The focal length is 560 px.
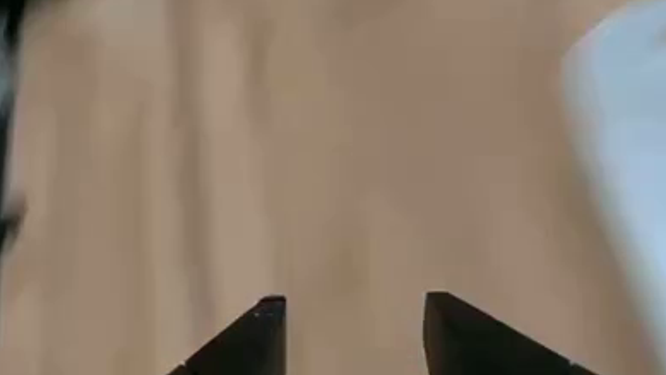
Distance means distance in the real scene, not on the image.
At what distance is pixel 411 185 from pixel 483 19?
0.367 ft

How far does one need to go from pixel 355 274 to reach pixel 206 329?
0.313 feet

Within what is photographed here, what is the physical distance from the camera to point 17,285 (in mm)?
383

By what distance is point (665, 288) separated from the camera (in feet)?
0.82

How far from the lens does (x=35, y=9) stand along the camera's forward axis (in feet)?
1.67

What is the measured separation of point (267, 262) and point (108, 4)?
29.4 cm

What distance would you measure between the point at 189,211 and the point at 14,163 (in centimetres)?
18.5

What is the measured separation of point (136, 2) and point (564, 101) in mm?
343

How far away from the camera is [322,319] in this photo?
0.30 metres

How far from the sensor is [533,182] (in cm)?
29.3

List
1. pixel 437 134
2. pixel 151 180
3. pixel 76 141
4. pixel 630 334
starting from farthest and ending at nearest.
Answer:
1. pixel 76 141
2. pixel 151 180
3. pixel 437 134
4. pixel 630 334

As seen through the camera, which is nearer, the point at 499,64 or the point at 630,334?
the point at 630,334

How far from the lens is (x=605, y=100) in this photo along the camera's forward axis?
260mm

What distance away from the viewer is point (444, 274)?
28.9 cm

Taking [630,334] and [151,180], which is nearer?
[630,334]

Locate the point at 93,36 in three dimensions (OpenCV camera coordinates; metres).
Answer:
(-0.202, -0.126, 0.462)

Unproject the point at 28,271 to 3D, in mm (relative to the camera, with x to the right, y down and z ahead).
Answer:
(-220, 60, 384)

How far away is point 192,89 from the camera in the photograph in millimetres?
400

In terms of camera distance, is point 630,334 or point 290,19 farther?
point 290,19

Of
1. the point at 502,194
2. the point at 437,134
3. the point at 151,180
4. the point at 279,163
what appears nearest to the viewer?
the point at 502,194

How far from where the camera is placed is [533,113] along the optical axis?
30.8 centimetres

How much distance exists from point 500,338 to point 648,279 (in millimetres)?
207

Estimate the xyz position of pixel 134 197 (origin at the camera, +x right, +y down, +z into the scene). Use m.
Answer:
(-0.138, 0.007, 0.378)
